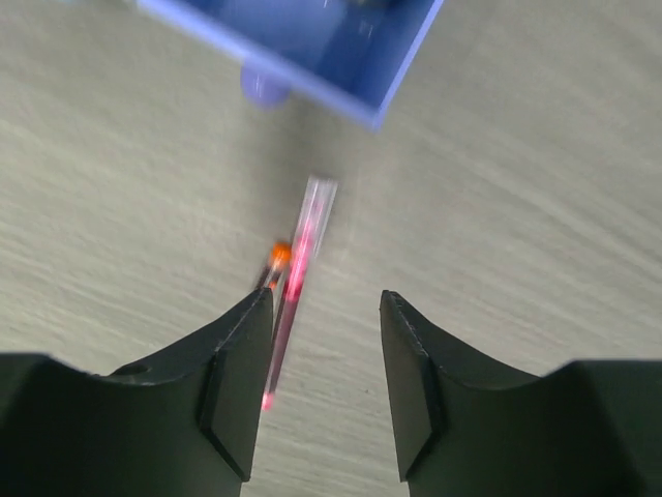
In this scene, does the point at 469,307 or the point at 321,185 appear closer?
the point at 321,185

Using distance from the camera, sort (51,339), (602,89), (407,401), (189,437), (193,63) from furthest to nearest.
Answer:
1. (51,339)
2. (602,89)
3. (193,63)
4. (407,401)
5. (189,437)

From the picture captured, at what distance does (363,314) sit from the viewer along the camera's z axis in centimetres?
23.3

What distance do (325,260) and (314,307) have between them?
0.095 ft

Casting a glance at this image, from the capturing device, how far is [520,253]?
228mm

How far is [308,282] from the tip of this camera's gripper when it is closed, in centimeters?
7.4

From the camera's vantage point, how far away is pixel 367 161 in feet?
0.661

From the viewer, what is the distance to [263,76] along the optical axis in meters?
0.140

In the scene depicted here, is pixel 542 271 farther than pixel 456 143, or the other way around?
pixel 542 271

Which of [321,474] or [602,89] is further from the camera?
[321,474]

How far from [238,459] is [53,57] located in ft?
0.599

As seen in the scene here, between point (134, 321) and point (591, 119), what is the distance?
0.263 meters

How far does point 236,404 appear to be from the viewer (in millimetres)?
89

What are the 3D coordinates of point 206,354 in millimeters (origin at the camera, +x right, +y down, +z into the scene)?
(-26, 22, 83)

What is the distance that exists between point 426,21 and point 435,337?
8.8cm

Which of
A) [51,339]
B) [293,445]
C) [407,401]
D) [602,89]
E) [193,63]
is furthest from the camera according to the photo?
[293,445]

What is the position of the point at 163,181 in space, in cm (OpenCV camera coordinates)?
(-8.2, -3.2, 19.6)

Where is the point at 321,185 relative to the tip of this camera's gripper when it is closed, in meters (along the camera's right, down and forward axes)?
(-0.003, -0.049, 0.054)

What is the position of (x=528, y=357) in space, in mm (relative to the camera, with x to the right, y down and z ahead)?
(125, 70, 257)

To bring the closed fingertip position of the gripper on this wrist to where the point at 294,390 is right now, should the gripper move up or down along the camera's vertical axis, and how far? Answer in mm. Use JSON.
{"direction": "down", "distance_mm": 70}

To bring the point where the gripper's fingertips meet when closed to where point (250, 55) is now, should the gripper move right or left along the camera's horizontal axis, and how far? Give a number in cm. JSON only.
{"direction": "left", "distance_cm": 2.0}

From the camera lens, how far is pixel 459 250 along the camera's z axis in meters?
0.224

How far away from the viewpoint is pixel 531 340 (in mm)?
252

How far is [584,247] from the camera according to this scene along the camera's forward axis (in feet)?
0.758

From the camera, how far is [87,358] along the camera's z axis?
0.228m

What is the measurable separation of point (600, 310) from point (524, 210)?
3.53 inches
